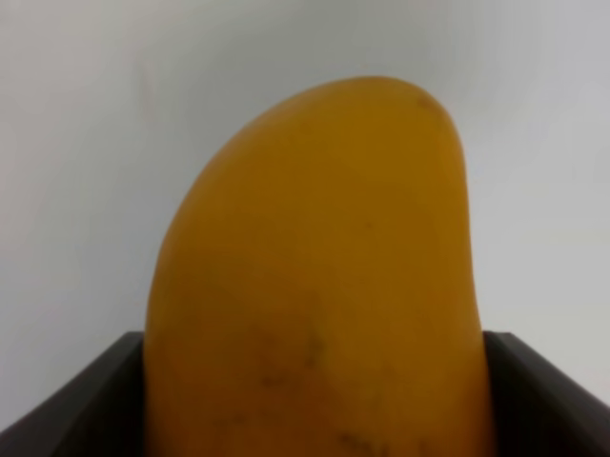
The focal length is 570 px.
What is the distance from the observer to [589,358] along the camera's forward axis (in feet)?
0.92

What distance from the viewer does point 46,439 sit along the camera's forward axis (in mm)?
78

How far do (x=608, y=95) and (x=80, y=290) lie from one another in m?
0.28

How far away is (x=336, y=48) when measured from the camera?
0.931 ft

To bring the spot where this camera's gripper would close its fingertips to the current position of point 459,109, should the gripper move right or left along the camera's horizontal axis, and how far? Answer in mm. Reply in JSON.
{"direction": "right", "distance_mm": 72}

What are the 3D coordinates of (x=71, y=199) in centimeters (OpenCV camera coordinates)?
(-11.6, -1.6, 29.2)

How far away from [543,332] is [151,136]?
0.708 feet

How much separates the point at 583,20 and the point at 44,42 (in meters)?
0.27

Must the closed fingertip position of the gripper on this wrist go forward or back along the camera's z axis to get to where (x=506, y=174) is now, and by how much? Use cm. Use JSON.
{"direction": "forward", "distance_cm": 16.1}

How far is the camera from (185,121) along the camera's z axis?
28.9 cm

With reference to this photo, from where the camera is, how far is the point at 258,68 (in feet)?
0.94

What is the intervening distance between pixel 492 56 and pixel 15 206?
0.25 metres

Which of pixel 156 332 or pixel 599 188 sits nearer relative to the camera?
pixel 156 332

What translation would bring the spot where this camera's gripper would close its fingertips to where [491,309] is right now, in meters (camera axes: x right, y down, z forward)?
(0.087, 0.007, 0.161)

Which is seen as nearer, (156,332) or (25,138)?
(156,332)

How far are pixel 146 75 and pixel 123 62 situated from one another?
1.3 centimetres

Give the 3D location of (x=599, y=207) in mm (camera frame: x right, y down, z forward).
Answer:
(142, -12, 279)

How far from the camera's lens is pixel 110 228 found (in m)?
0.29

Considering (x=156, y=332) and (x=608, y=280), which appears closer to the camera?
(x=156, y=332)

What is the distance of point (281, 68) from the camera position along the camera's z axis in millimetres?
286

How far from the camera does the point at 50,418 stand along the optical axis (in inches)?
3.27

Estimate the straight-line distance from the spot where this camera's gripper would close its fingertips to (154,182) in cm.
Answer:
19.5

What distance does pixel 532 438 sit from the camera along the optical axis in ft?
0.31

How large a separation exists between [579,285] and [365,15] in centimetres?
16.7

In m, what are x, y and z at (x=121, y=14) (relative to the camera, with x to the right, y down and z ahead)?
(-0.091, -0.109, 0.291)
